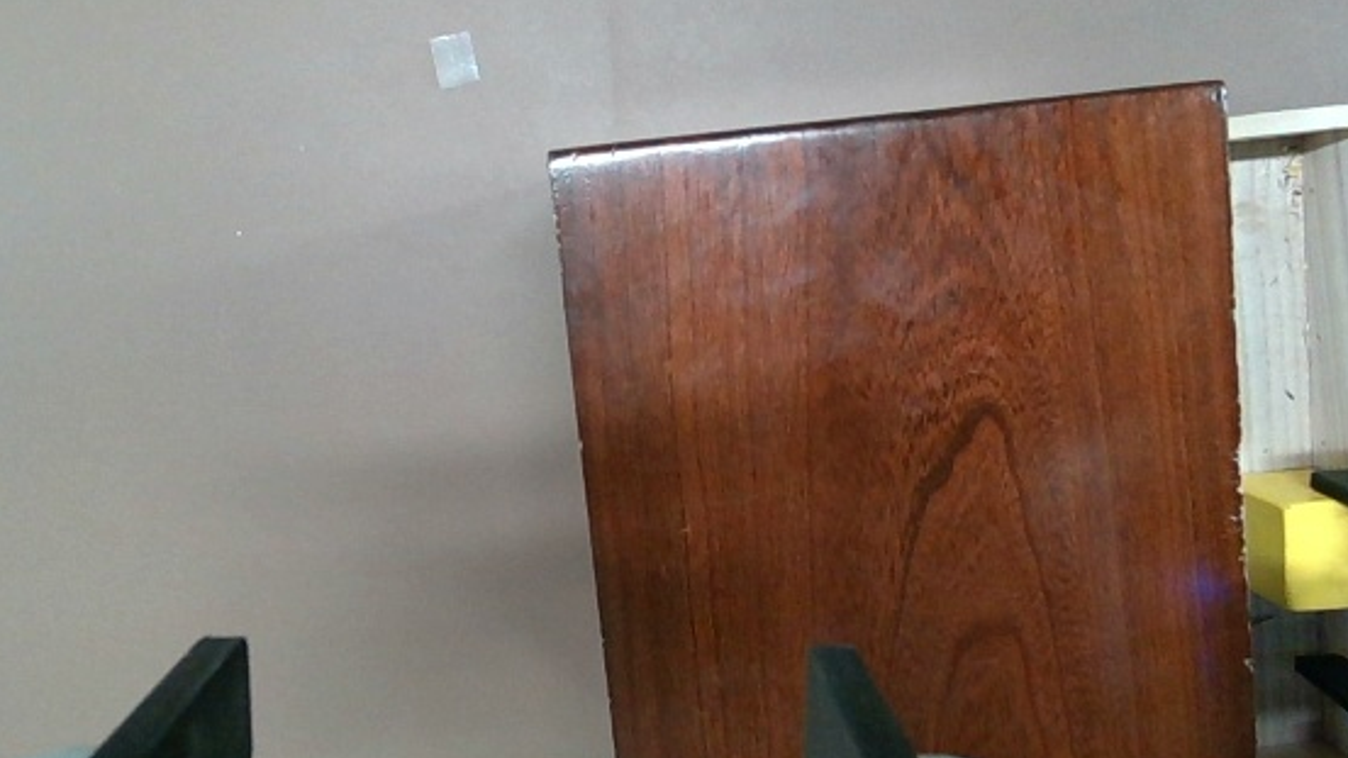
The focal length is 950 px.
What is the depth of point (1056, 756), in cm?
37.6
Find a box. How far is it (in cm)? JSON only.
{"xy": [900, 493], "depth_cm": 36.7}
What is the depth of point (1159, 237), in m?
0.357
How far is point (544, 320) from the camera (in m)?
0.571
